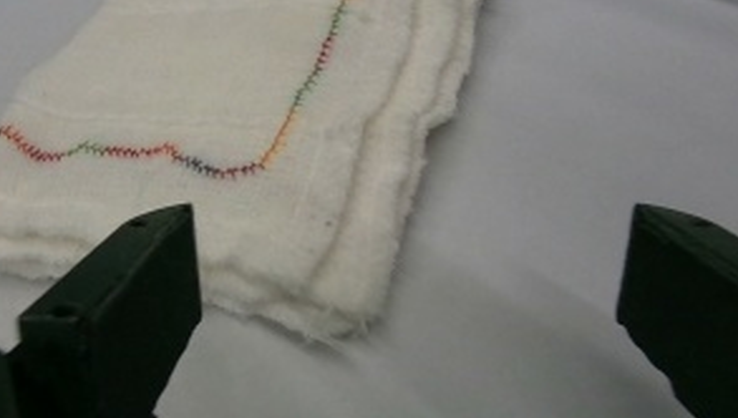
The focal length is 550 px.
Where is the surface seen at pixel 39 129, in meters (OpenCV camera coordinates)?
(-0.103, -0.025, 0.167)

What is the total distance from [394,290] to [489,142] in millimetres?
50

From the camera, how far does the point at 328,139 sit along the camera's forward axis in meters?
0.144

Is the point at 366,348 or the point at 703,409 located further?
the point at 366,348

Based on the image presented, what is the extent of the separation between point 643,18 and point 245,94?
0.396ft

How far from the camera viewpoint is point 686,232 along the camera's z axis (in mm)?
80

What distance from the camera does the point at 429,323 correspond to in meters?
0.130

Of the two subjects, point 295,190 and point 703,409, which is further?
point 295,190

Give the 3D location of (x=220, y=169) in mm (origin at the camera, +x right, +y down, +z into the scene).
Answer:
(-40, -11, 147)

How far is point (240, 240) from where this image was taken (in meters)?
0.135

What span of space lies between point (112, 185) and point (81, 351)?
0.102 m

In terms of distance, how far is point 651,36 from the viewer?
0.524 feet

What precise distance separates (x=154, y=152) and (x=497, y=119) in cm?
9.8

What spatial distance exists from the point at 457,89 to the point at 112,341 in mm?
126

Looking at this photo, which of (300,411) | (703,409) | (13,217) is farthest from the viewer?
(13,217)

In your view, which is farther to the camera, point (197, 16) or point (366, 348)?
point (197, 16)

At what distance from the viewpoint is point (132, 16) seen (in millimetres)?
186

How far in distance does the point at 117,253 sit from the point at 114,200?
83mm

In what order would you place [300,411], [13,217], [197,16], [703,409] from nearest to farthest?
1. [703,409]
2. [300,411]
3. [13,217]
4. [197,16]

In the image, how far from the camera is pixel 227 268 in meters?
0.134

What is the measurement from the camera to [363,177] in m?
0.140

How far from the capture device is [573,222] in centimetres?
13.5

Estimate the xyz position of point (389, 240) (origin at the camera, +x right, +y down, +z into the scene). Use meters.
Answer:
(0.005, 0.008, 0.135)
